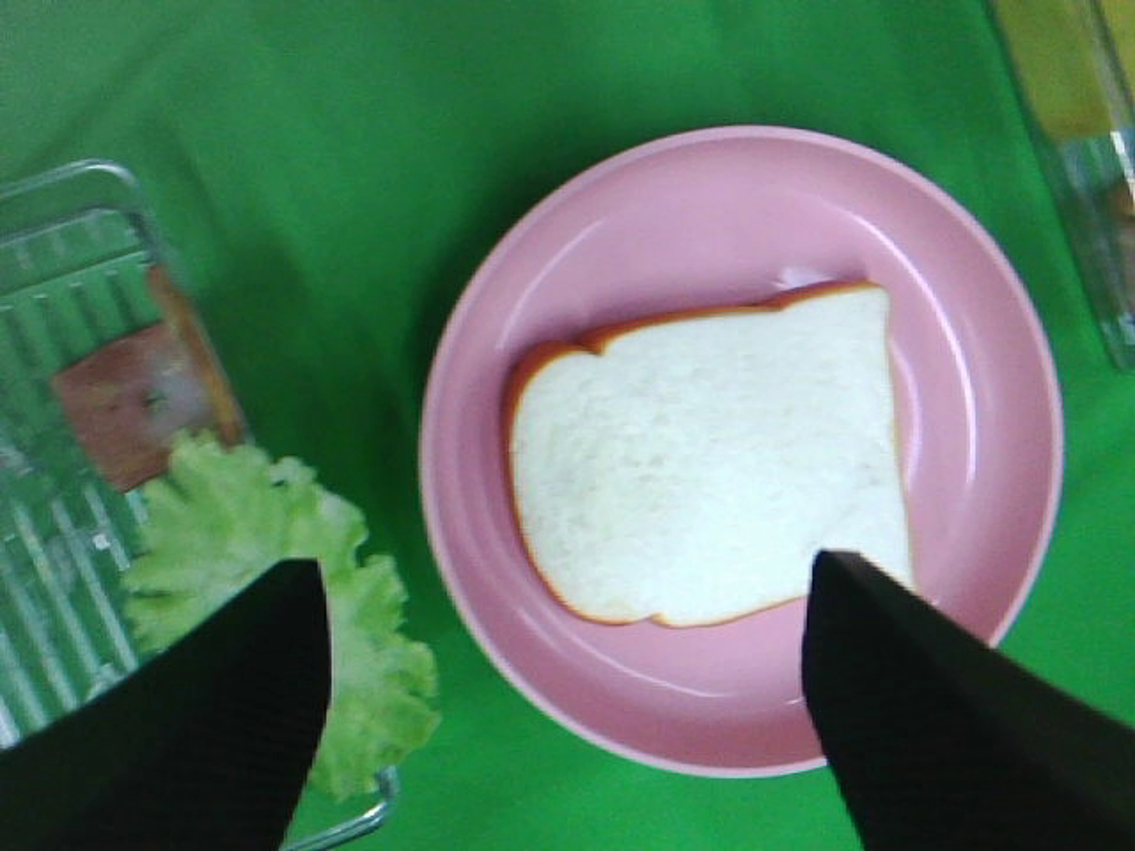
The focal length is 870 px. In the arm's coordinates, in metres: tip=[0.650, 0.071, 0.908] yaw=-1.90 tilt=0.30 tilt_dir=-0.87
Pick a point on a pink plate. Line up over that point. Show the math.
Pink plate: pixel (692, 220)
Going straight down, the gripper lands at: (473, 430)
Error right in the image: about 0.072 m
Error up in the image: about 0.069 m
Image right, in the arm's axes = (cos(yaw), sin(yaw)) = (cos(-1.90), sin(-1.90)) = (-0.323, -0.946)
Image up, in the arm's axes = (-sin(yaw), cos(yaw)) = (0.946, -0.323)
Move = error right * image right + error up * image up = 0.072 * (-0.323, -0.946) + 0.069 * (0.946, -0.323) = (0.042, -0.090) m
New position = tip + move = (0.650, 0.071) + (0.042, -0.090) = (0.692, -0.019) m
Length of the move = sqrt(0.042^2 + (-0.090)^2) = 0.099 m
Lined up before the move (within 0.02 m)? 0.099 >= 0.02, so no
